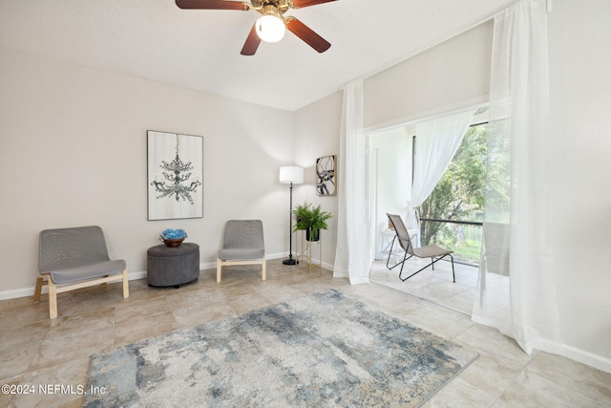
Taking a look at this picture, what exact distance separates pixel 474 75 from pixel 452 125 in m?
1.94

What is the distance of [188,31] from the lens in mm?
2559

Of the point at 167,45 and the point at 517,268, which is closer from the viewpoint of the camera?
the point at 517,268

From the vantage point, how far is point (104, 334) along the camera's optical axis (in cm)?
223

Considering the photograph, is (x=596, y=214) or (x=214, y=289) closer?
(x=596, y=214)

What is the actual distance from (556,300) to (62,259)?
481cm

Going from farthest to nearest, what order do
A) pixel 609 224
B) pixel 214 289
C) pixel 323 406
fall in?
pixel 214 289, pixel 609 224, pixel 323 406

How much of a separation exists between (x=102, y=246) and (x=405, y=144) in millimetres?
5213

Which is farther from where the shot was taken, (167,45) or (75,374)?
(167,45)

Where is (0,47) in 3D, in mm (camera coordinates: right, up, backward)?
(-3374, 1732, -2855)

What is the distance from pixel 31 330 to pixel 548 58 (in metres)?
4.92

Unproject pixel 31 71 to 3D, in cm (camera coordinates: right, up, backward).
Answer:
(-319, 154, -300)

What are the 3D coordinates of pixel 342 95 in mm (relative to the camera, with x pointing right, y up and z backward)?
(570, 1688, -4004)

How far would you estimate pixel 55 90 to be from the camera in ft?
10.3

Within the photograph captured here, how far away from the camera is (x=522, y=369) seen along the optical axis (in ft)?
5.99

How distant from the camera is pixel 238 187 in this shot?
14.8ft

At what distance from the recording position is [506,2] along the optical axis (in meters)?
2.16

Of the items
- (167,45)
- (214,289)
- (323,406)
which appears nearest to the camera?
(323,406)

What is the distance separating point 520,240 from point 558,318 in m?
0.64

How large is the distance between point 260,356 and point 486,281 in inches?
83.1

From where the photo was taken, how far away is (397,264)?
436 cm

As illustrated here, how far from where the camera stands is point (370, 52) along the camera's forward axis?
2.94 meters

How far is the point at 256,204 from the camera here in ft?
15.5
